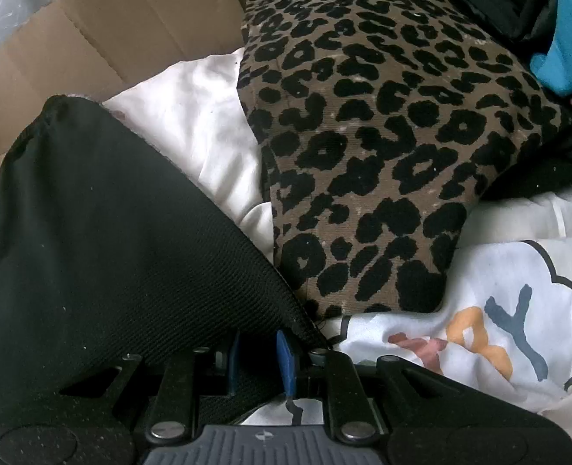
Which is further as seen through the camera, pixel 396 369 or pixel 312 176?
pixel 312 176

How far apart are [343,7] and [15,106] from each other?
2.245 feet

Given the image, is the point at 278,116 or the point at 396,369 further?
the point at 278,116

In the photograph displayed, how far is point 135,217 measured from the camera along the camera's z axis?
0.698 ft

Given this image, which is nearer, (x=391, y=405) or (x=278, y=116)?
(x=391, y=405)

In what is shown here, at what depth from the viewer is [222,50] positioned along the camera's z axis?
39.8 centimetres

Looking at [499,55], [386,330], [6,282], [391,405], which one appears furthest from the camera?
[6,282]

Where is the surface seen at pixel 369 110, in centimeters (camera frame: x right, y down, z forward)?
(4.8, -7.0, 17.2)

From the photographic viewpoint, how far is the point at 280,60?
0.196 metres

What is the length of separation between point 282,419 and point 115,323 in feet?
0.372

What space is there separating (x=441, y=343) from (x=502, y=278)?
0.168 feet

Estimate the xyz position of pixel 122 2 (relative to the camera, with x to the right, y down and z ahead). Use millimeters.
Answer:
(-217, -322, 316)

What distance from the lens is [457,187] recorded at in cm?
14.2

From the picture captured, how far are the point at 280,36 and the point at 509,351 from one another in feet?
0.823

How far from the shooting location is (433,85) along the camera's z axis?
0.168 meters

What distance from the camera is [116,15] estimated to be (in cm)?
33.4

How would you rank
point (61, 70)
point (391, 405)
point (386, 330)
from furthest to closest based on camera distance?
point (61, 70)
point (386, 330)
point (391, 405)

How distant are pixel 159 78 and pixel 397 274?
0.409 m

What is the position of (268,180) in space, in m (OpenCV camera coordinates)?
(-0.012, -0.036, 0.220)

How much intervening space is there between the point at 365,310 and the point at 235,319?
6.2 cm

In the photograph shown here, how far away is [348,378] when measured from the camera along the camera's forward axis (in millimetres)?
77

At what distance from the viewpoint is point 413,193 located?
155 mm

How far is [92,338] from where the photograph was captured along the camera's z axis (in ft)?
0.543
